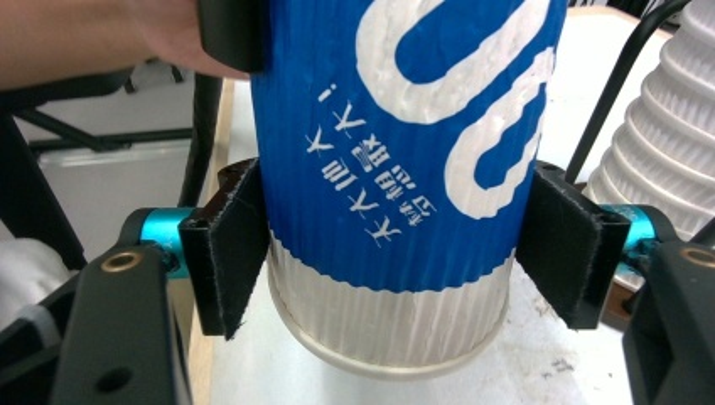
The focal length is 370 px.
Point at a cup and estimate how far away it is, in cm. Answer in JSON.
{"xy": [398, 86], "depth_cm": 6.2}
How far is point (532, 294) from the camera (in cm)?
19.8
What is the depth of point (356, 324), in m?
0.09
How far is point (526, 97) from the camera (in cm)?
6.6
